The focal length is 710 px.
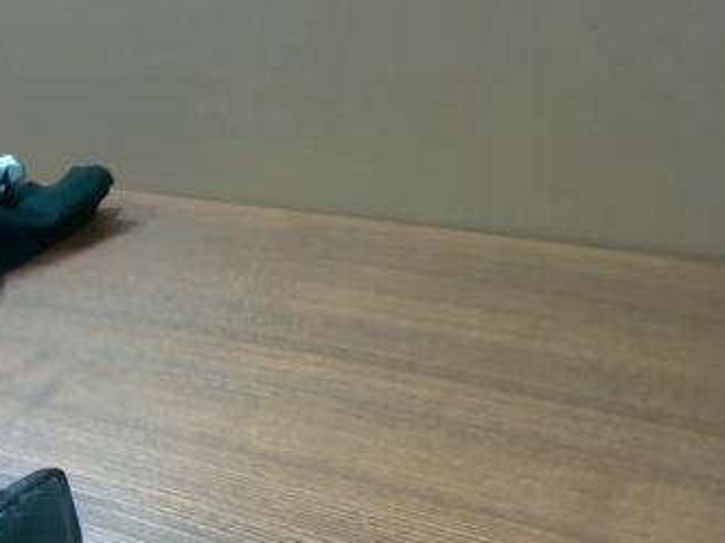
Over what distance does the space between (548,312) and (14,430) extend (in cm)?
35.1

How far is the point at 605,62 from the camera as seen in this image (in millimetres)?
540

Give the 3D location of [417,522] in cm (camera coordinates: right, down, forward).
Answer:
(2.7, 12.0, 34.5)

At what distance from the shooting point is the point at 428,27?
583mm

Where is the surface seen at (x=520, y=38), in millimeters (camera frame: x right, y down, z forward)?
(128, -188, 557)

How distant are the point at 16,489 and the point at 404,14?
1.833 ft

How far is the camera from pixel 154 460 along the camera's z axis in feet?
1.30

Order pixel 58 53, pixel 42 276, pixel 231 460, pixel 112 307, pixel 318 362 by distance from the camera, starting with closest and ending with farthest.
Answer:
pixel 231 460 < pixel 318 362 < pixel 112 307 < pixel 42 276 < pixel 58 53

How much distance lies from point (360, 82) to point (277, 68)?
82 millimetres

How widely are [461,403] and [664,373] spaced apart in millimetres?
135

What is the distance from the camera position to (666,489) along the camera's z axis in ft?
1.15

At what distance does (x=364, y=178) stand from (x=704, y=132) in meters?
0.30

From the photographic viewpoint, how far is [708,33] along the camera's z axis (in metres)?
0.50

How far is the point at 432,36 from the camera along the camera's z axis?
0.58m

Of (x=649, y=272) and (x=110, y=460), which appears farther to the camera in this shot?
(x=649, y=272)

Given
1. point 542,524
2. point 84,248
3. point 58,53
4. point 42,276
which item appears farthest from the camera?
point 58,53

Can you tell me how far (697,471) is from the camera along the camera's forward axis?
360 millimetres

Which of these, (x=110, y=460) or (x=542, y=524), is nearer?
(x=542, y=524)

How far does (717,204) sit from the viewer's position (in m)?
0.56

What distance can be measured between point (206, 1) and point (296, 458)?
0.45m

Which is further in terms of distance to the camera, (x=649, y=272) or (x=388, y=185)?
(x=388, y=185)

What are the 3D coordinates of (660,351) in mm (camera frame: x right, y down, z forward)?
(199, 53, 459)

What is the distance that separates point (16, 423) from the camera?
0.44 metres
